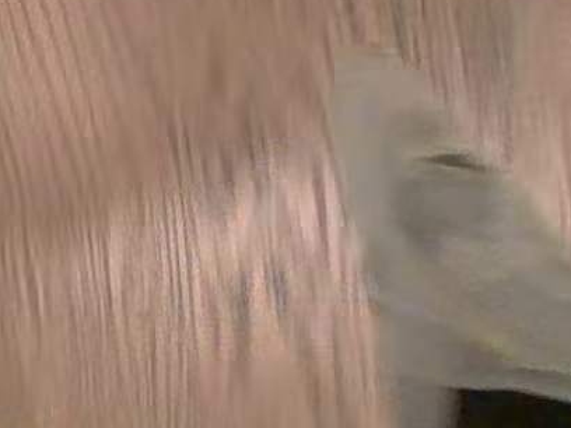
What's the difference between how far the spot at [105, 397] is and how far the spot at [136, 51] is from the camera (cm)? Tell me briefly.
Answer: 11.3 cm.
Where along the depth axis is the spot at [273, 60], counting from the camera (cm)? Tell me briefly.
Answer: Looks like 36.5 cm.
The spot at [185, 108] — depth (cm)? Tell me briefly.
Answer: Maybe 37.3 cm.
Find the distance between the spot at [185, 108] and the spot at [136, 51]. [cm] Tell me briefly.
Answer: approx 3.3 cm
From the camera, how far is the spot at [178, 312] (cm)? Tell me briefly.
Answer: About 43.8 cm from the camera.
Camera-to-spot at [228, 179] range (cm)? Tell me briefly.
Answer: The camera is 39.7 cm from the spot at [228, 179].
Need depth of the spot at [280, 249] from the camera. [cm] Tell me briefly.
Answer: Around 42.2 cm.
